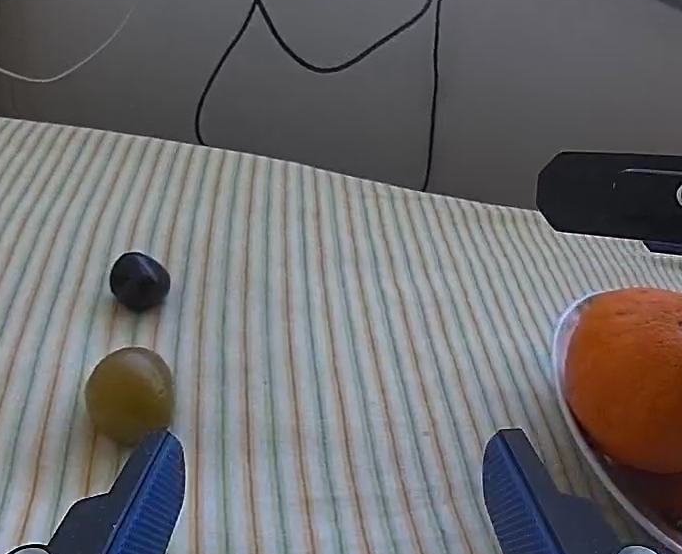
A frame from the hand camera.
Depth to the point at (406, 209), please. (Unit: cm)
36.2 cm
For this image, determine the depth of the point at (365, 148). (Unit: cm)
56.9 cm
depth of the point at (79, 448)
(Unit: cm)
18.9 cm
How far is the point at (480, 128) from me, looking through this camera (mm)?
568 mm
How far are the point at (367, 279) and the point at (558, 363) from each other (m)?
0.105 m
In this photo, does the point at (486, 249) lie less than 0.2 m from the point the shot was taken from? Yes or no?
No
